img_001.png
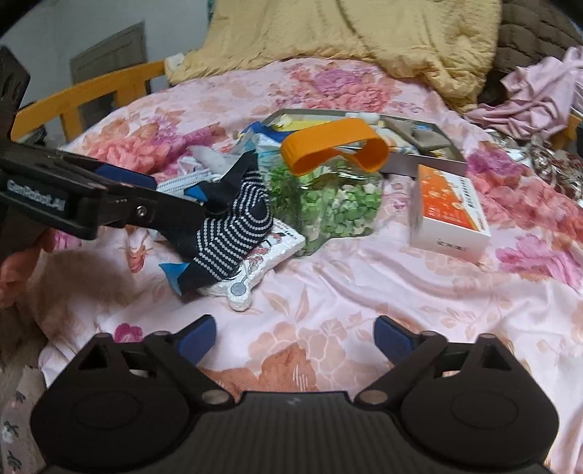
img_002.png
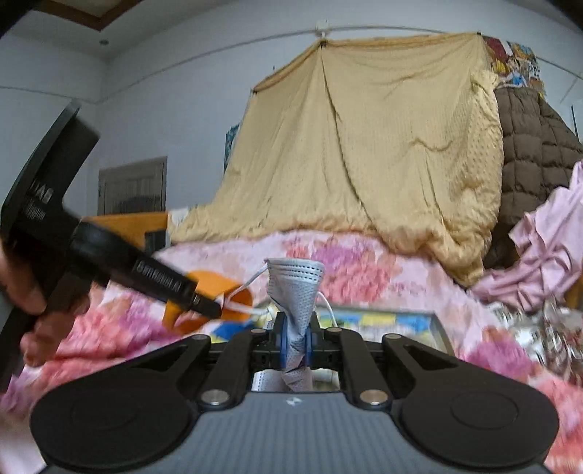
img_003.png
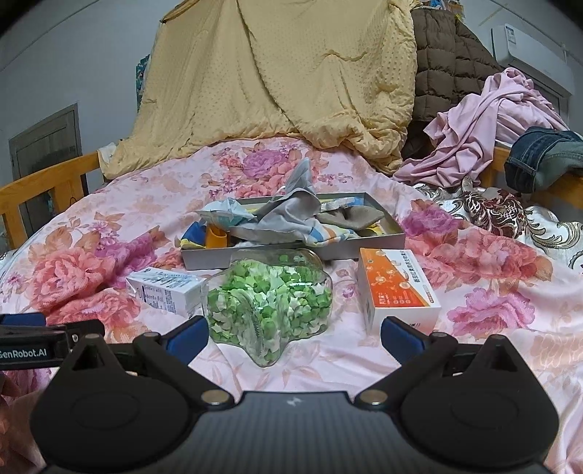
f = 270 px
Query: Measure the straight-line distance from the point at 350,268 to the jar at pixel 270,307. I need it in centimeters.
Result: Around 16.7 cm.
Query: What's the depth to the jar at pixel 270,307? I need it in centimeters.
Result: The jar at pixel 270,307 sits about 26.2 cm away.
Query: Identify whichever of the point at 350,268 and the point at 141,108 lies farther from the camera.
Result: It would be the point at 141,108.
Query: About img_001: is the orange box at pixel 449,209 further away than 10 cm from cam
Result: Yes.
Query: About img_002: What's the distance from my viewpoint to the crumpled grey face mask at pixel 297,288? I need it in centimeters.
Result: Estimated at 10.9 cm.
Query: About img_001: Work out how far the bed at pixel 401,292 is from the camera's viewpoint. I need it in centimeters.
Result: The camera is 21.2 cm from the bed at pixel 401,292.
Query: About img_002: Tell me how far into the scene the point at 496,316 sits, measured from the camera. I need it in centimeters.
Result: About 39.3 cm from the camera.
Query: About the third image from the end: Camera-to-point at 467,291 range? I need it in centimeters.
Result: I'd say 18.9 cm.
